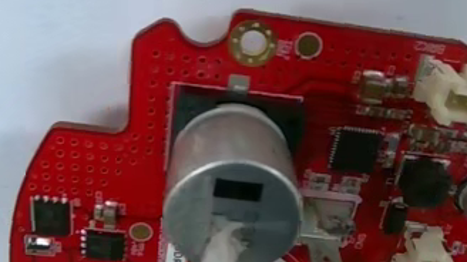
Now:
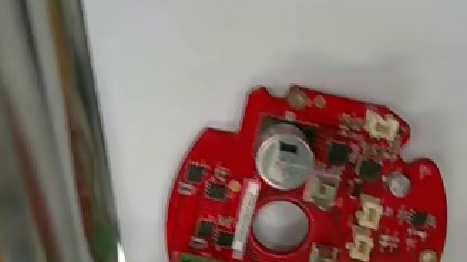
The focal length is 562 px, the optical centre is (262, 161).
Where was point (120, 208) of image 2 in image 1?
out of view
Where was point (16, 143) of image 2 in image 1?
out of view
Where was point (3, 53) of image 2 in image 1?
out of view
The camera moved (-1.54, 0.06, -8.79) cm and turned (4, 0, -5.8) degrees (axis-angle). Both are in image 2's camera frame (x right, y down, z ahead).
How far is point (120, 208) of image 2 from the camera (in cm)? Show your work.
Same point in image 1: out of view, so can't triangulate
Depth by eye ≈ 17.8 cm
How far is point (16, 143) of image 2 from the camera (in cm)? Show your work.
Same point in image 1: out of view, so can't triangulate
Depth by eye ≈ 14.2 cm
